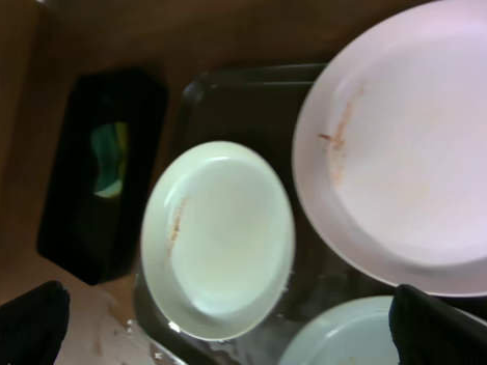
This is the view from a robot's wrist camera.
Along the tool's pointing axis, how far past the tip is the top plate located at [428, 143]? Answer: 16 cm.
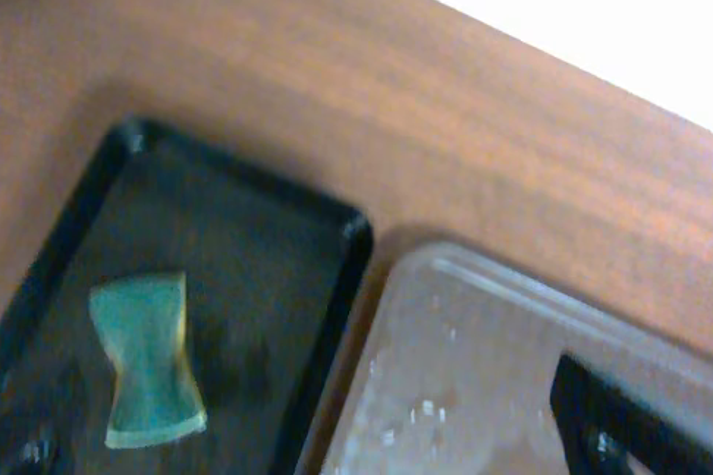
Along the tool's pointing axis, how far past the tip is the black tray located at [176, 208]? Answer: 23 cm.
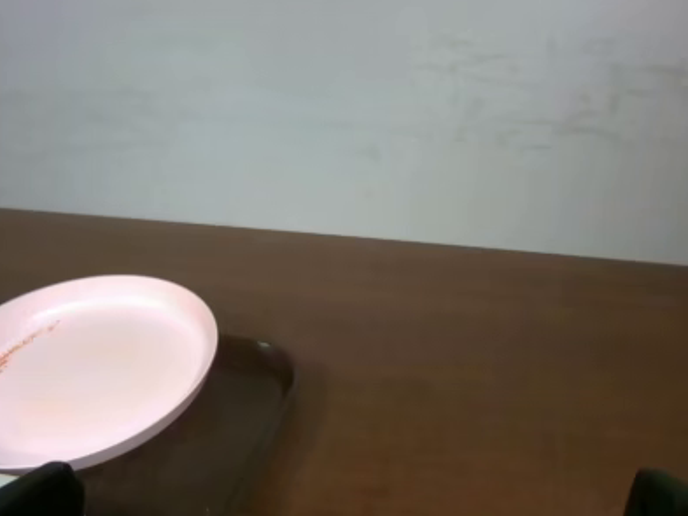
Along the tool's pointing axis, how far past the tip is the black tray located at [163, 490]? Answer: 17 cm.
